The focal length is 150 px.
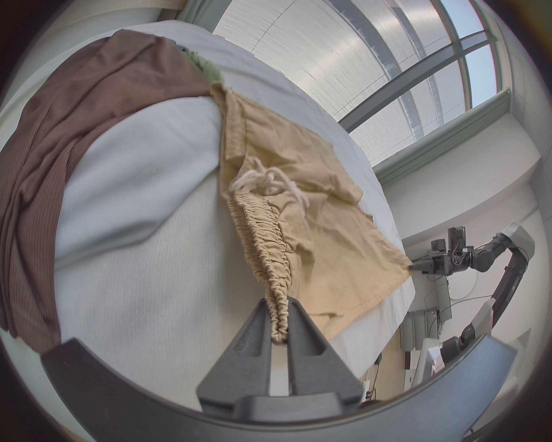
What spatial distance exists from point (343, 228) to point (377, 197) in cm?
66.5

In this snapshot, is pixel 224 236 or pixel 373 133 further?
pixel 373 133

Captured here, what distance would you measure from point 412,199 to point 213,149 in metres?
2.27

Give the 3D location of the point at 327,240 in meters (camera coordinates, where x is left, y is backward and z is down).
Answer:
(-0.086, -0.242, 0.031)

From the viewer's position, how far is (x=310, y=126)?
0.47 metres

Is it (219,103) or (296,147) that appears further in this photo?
(296,147)

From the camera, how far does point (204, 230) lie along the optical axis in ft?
0.45

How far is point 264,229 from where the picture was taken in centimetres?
10.7

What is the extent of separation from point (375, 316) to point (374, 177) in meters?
1.09

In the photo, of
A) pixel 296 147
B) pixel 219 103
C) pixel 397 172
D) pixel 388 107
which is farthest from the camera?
pixel 397 172

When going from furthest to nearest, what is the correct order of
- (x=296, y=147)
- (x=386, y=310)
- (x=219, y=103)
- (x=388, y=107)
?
(x=388, y=107) → (x=386, y=310) → (x=296, y=147) → (x=219, y=103)

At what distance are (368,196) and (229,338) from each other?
685 millimetres

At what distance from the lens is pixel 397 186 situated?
5.347 feet

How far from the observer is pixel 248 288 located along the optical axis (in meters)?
0.14

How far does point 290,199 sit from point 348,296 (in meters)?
0.19

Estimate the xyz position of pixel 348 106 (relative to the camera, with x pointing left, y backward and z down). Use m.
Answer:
(-0.672, -1.072, -1.067)

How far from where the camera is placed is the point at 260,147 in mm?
185

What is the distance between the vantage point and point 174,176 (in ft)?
0.39

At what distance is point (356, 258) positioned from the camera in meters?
0.28

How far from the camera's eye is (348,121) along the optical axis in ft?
3.81

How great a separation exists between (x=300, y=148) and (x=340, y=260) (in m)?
0.24

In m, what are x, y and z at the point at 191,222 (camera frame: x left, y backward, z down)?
(0.081, -0.131, 0.000)

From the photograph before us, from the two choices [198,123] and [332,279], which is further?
[332,279]
